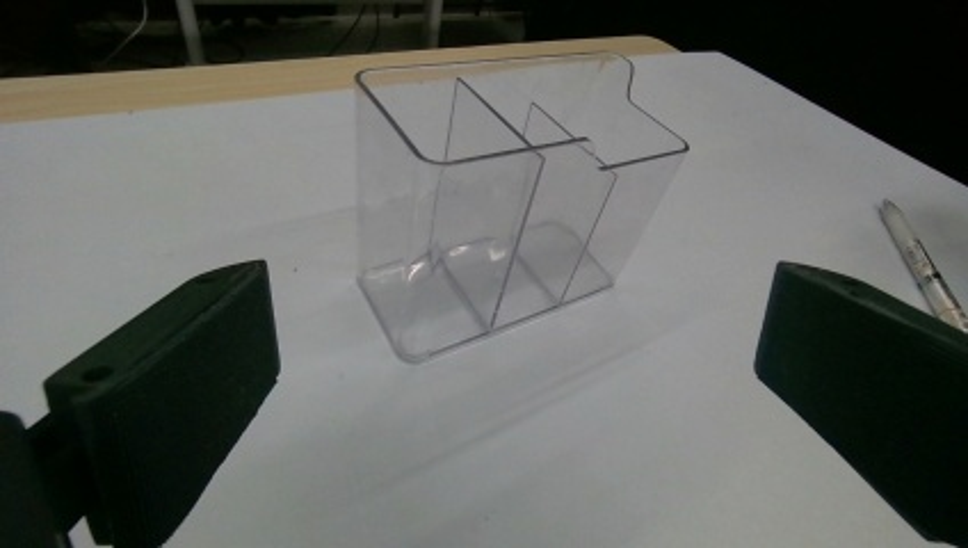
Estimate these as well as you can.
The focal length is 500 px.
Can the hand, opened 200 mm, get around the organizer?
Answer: Yep.
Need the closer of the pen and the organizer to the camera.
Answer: The organizer.
